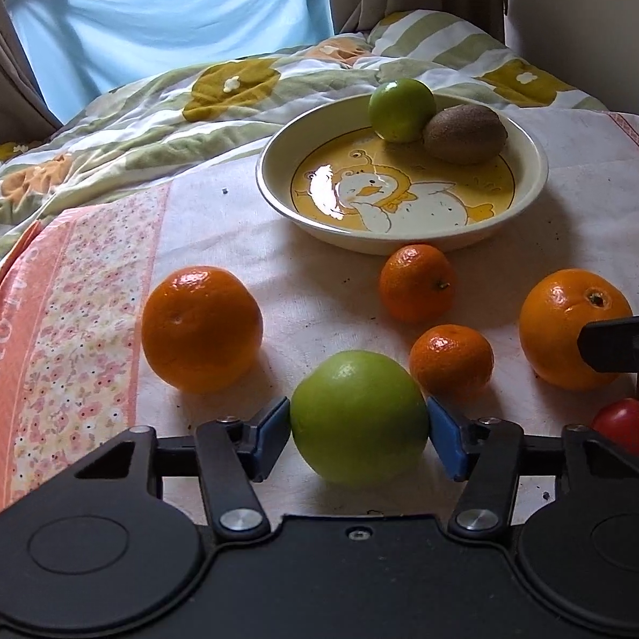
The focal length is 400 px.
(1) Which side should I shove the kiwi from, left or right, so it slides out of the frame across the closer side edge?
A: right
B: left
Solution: B
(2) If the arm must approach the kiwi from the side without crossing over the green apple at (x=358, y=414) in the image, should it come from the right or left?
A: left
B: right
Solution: B
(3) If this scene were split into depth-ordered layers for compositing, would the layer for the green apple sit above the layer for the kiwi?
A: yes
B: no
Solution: A
